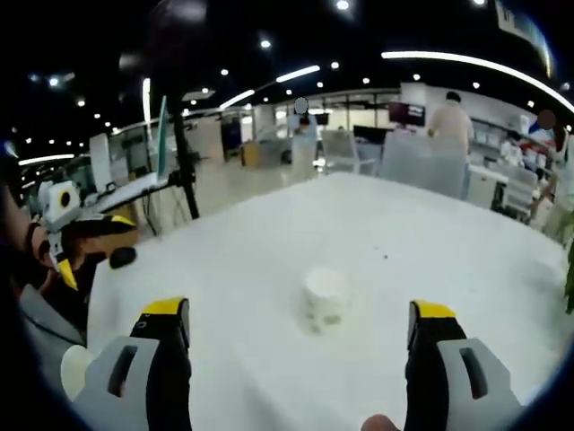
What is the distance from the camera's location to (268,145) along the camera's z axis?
16.650 ft

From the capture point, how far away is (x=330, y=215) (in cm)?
53.4

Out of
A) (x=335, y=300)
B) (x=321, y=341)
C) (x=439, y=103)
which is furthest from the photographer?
(x=439, y=103)

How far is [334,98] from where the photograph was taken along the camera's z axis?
200.76 inches

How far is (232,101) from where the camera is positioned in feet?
16.318

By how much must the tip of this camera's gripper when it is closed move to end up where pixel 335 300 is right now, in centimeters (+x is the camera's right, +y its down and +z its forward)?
(2.9, 2.8, 5.1)

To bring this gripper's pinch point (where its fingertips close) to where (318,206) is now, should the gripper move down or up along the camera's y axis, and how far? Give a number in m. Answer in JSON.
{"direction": "up", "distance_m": 0.091}

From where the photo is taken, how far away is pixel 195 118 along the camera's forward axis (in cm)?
488.0

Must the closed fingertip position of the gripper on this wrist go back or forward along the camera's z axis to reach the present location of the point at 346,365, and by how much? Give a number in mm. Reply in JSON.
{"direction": "forward", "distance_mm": 37}

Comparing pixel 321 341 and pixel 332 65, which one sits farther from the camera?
pixel 332 65

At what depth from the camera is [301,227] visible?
47.4 centimetres

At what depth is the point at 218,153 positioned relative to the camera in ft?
18.149

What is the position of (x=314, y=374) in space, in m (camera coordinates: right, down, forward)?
(0.020, 0.173, 0.158)

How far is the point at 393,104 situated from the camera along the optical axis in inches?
83.79

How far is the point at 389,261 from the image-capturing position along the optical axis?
1.081 feet

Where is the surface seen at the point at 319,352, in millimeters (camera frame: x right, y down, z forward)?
(28, 160, 186)

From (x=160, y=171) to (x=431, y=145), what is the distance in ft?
3.524

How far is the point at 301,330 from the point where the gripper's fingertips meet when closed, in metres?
0.127

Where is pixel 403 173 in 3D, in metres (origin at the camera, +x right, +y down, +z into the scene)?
(0.521, -0.219, 0.811)

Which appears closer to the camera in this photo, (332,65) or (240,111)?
(332,65)

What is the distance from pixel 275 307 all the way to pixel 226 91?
19.903ft

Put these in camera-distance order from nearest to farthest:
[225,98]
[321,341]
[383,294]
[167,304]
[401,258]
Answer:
[167,304], [321,341], [383,294], [401,258], [225,98]

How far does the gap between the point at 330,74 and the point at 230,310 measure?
226.49 inches

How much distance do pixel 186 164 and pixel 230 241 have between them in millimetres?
377

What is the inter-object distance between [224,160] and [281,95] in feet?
9.137

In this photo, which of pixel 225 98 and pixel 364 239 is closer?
pixel 364 239

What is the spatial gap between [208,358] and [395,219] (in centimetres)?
53.1
